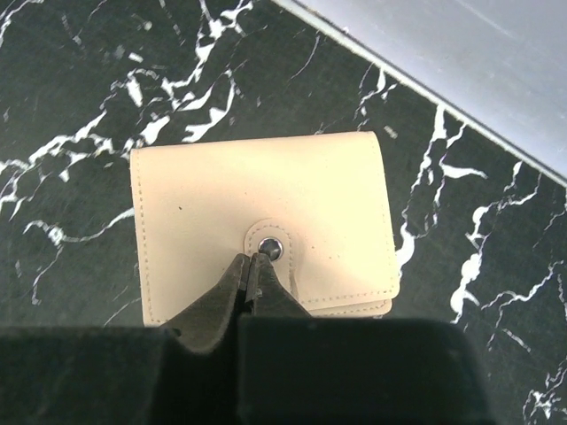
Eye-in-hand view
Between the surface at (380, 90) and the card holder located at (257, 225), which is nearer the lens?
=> card holder located at (257, 225)
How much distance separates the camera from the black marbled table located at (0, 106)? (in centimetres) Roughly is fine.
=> 16
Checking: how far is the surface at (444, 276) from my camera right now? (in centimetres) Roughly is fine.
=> 18
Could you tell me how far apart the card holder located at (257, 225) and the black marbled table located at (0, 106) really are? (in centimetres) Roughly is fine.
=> 12
